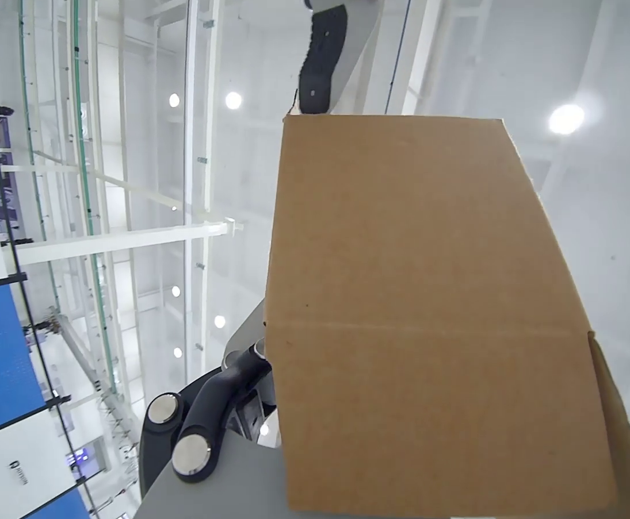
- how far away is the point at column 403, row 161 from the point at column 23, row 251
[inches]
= 122.9
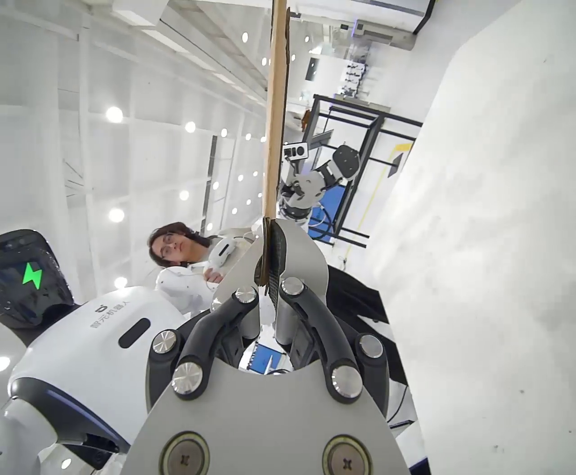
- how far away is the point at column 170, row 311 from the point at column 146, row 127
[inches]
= 154.7
